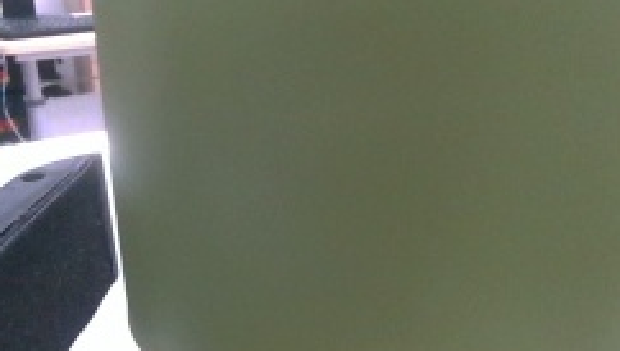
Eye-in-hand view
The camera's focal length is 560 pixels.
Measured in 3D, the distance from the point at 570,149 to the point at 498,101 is 0.6 centimeters.
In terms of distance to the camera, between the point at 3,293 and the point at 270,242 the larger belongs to the point at 3,293.
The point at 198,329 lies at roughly 4.4 centimeters from the camera.
